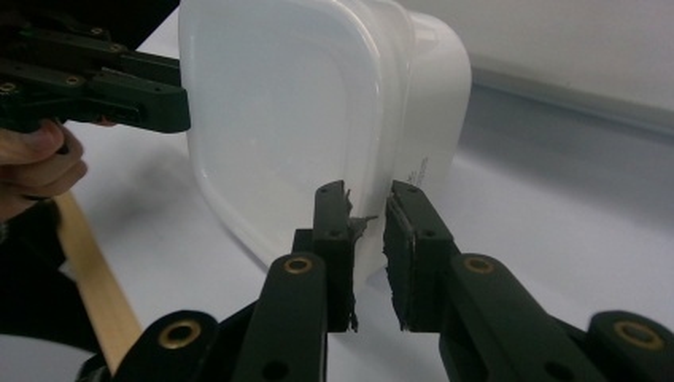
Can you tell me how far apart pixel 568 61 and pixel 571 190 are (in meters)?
0.064

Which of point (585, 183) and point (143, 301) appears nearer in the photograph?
point (585, 183)

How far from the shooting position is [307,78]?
117 mm

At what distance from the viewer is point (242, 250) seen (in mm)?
217

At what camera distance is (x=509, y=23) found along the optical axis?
0.632 feet

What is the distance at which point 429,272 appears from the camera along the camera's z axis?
75 mm

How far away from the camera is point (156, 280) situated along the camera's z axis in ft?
0.773

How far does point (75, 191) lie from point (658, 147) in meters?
0.434

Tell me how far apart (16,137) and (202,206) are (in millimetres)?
115

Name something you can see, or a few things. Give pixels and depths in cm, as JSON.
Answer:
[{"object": "container", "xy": [286, 104], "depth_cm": 13.4}]

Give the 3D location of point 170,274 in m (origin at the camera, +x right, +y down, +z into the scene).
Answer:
(-0.112, 0.057, 0.233)

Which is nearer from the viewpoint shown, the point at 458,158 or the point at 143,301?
the point at 458,158

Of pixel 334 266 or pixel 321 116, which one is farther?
pixel 321 116

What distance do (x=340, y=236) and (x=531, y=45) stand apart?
0.169 meters

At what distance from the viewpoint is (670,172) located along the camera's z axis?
143 mm

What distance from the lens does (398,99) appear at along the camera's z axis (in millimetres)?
94

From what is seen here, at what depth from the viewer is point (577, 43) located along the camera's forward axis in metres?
0.170

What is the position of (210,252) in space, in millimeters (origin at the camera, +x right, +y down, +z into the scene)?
(-83, 41, 227)
